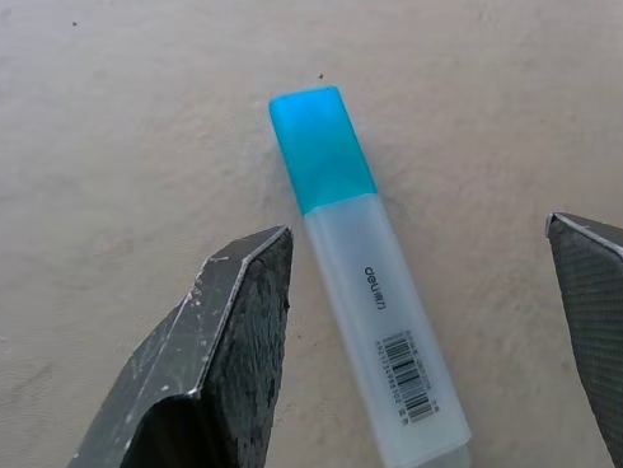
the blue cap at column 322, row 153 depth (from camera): 13.9 centimetres.
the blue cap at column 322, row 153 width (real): 2.1 centimetres.
